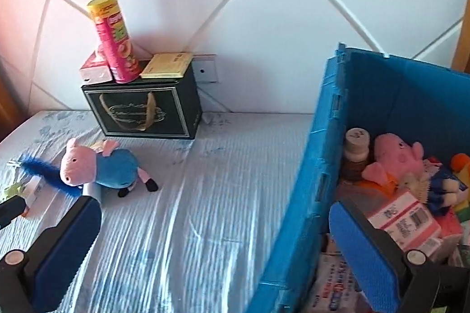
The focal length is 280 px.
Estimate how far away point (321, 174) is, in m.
0.226
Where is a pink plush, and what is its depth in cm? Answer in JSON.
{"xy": [397, 159], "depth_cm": 39.2}
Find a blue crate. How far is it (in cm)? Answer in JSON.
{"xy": [440, 108], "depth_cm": 36.0}
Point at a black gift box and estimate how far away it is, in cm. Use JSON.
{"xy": [141, 108], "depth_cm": 67.2}
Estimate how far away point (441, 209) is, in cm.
27.4
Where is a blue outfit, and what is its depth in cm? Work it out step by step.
Position in the image: (117, 171)
Endpoints: (115, 188), (117, 148)
Size in pixels = √((117 - 115)² + (188 - 148)²) = 40 px
True size ≈ 9.0 cm
Depth = focal length · true size / size in pixels = 280 · 9.0 / 40 = 63.0 cm
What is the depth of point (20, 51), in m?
0.806
